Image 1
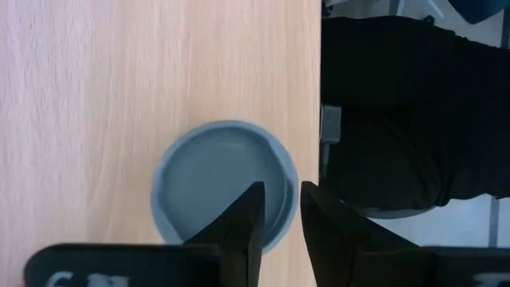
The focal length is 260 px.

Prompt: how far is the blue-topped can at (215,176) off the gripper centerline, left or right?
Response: My estimate is 31mm left.

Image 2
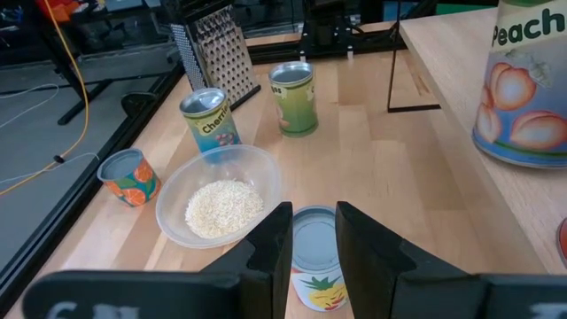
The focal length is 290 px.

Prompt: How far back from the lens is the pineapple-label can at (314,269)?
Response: It's about 225mm away.

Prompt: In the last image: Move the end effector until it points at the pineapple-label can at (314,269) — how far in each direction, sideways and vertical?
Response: 12mm right and 100mm down, then it's aligned.

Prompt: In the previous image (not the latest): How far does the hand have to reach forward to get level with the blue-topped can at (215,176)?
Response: About 19mm.

